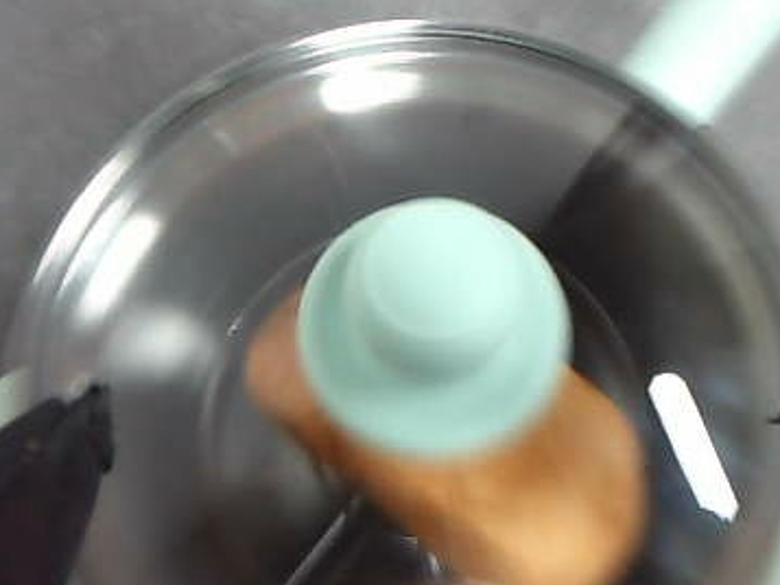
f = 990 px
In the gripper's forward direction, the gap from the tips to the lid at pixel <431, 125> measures 0.125 m.
